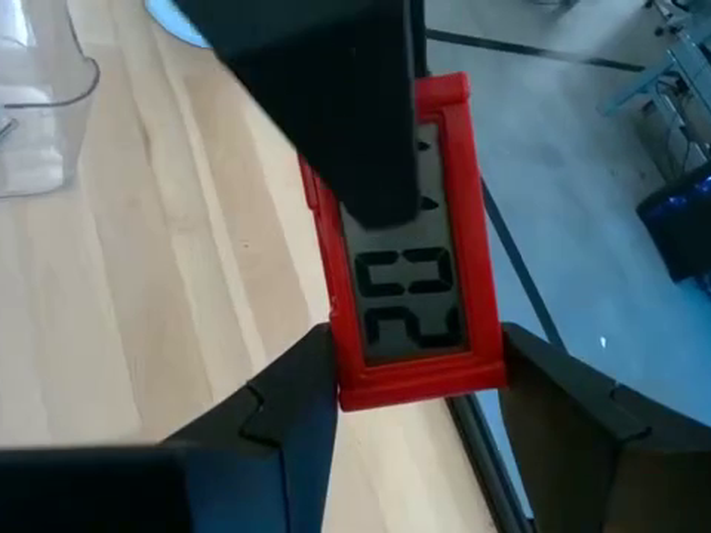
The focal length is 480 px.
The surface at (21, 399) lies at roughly 29.3 centimetres from the camera.
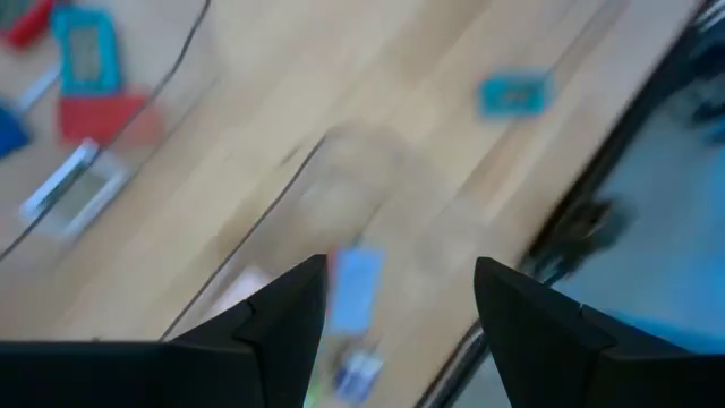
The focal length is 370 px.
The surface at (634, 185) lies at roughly 40.5 centimetres from the camera.
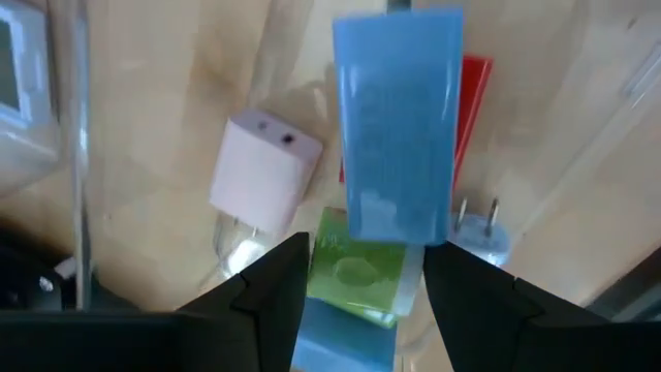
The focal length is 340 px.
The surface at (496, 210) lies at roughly 15.7 centimetres from the camera.
